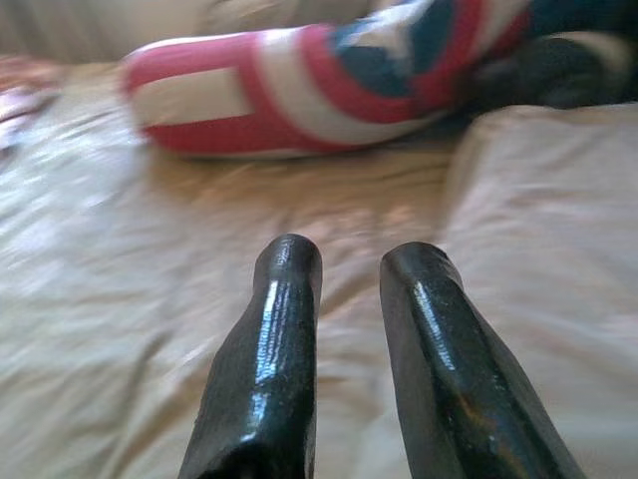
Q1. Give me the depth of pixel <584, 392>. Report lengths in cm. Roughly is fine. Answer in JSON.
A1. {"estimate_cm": 23}

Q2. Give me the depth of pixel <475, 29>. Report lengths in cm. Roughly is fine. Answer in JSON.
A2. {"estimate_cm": 57}

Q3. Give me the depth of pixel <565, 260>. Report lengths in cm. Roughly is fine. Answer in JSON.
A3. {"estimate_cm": 31}

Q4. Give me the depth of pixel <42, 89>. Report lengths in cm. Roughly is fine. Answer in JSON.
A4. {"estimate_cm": 100}

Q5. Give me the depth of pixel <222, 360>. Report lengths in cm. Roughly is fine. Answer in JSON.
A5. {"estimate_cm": 7}

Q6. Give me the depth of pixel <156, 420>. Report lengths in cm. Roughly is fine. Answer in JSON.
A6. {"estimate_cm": 35}

